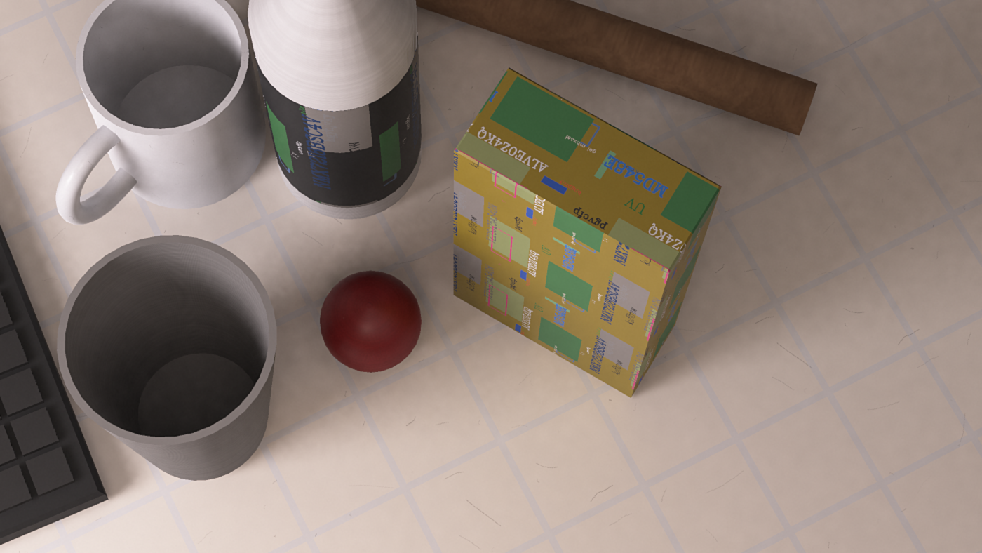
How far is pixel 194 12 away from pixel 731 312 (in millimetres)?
270

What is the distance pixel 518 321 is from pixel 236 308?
129mm

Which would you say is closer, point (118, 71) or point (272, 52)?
point (272, 52)

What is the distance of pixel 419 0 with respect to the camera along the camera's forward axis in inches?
38.10

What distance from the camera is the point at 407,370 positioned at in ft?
3.046

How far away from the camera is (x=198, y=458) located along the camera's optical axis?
2.776 feet

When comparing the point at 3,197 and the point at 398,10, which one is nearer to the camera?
the point at 398,10

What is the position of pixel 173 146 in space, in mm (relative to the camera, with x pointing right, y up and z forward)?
(-132, 54, 881)

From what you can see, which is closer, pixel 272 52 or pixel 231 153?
pixel 272 52

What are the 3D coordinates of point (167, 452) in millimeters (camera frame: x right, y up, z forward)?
(-126, -68, 820)

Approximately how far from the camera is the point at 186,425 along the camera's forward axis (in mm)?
914

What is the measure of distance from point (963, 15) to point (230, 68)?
13.44 inches

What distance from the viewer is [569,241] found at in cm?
79.3

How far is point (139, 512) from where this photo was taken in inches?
35.67

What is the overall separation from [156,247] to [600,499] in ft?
0.736

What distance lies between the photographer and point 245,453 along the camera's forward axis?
0.895 meters

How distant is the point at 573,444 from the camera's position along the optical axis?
3.015ft
